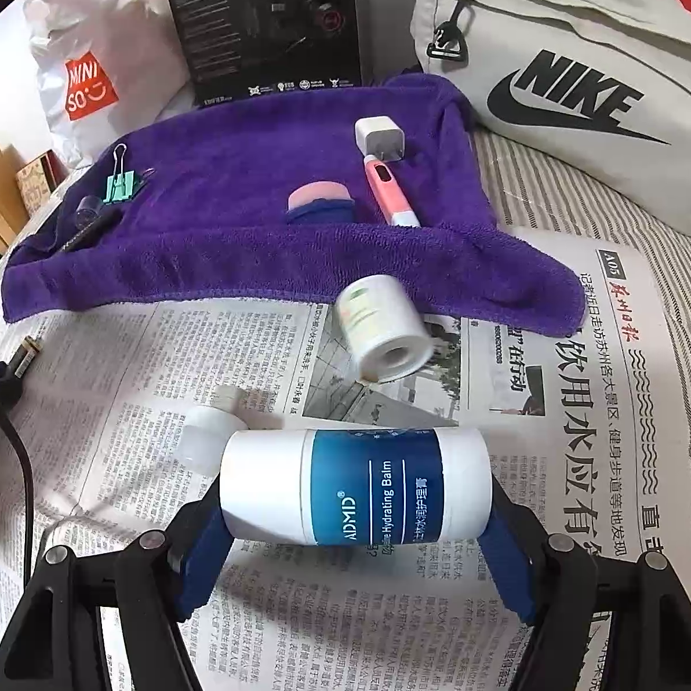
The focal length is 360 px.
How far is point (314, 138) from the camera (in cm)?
24.1
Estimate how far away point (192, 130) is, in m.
0.256
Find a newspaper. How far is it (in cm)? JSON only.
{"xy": [306, 640], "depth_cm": 9.4}
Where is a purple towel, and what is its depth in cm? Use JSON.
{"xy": [203, 232], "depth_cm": 14.2}
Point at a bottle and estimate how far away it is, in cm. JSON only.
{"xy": [361, 488], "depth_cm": 8.9}
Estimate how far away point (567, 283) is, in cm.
12.9
